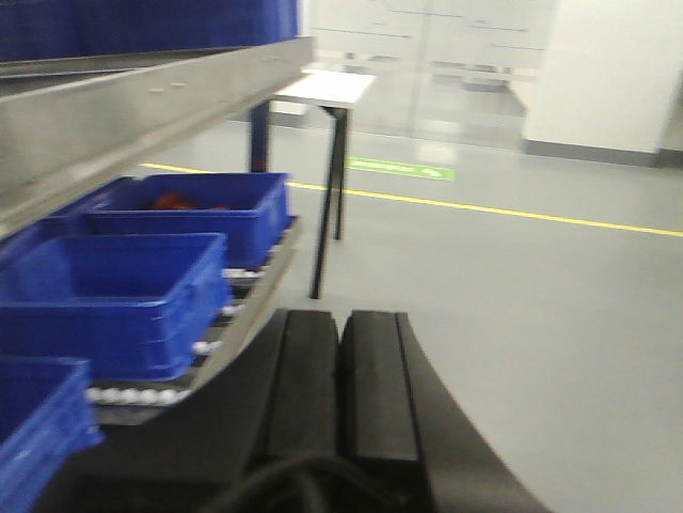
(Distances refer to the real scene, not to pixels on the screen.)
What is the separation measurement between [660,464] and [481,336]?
0.62 meters

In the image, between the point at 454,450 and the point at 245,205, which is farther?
the point at 245,205

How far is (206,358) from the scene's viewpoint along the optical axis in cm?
103.6

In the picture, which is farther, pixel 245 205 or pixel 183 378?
pixel 245 205

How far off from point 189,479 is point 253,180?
58.31 inches

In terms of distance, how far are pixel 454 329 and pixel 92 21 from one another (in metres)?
1.48

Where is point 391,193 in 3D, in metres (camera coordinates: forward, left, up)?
(3.061, -0.362, 0.227)

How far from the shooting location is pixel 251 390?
8.9cm

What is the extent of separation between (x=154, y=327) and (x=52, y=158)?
50.2 centimetres

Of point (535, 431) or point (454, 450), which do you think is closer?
point (454, 450)

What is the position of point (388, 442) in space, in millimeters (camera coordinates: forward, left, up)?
(80, -9, -32)

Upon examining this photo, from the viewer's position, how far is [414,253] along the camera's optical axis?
2354mm

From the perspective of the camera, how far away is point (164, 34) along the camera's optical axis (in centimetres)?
117.1

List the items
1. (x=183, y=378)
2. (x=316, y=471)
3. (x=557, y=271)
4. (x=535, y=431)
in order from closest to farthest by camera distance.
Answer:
(x=316, y=471)
(x=183, y=378)
(x=535, y=431)
(x=557, y=271)

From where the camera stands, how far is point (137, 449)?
70 millimetres

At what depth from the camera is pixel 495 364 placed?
1.76 meters

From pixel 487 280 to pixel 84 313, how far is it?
1677mm

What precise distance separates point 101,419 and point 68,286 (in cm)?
44.1

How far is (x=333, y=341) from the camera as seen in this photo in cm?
11.2

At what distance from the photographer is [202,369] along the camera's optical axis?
38.47 inches

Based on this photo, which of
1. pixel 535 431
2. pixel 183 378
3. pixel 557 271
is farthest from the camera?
pixel 557 271

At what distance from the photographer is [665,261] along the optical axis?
2.60 m

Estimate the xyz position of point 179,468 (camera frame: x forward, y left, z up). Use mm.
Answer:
(66, 19, -29)
